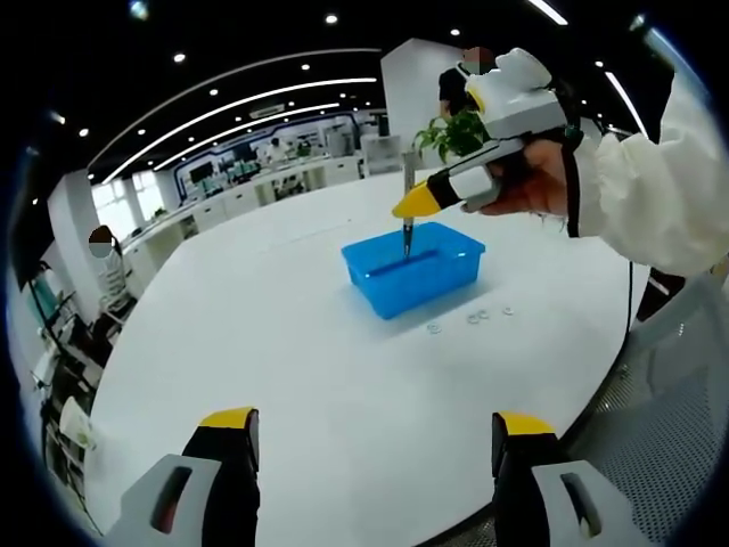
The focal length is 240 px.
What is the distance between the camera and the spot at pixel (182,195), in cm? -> About 373.8 centimeters
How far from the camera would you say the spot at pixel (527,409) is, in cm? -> About 16.8 centimeters
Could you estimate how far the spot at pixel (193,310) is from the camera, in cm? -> About 35.7 centimeters
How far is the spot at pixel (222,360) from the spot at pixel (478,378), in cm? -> About 30.0 centimeters
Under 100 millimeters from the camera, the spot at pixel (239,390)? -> No
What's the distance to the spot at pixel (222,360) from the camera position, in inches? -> About 10.0 inches
